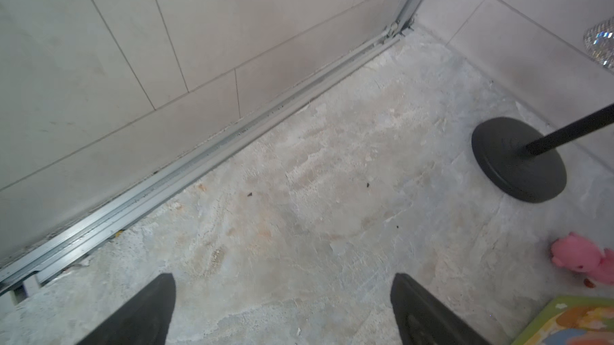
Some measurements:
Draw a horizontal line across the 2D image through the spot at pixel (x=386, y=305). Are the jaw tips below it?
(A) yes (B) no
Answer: (B)
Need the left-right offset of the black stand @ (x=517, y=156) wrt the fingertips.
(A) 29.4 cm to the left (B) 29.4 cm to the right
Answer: (B)
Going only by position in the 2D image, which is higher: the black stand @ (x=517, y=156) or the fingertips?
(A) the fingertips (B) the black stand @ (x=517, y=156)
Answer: (B)
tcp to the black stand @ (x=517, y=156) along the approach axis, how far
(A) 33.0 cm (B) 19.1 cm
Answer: (B)
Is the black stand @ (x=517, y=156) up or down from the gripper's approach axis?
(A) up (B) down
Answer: (B)
